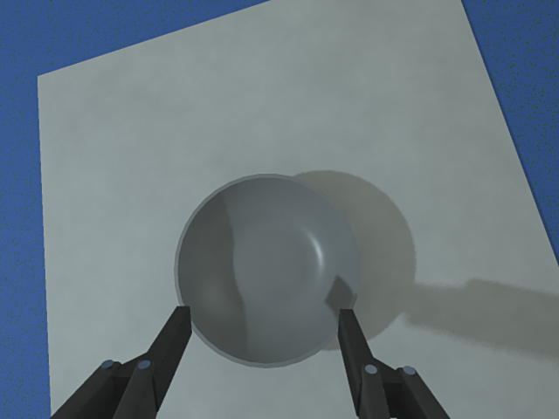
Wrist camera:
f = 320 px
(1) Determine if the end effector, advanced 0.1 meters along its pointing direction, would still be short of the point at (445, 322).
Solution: no
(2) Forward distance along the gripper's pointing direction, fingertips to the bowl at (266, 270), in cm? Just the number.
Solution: 7.6
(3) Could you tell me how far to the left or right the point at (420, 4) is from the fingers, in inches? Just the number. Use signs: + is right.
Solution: 4.9
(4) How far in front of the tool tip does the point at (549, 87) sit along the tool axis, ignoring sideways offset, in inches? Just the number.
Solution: 4.4
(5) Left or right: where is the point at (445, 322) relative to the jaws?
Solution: right
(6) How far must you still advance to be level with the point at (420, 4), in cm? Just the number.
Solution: 16.1
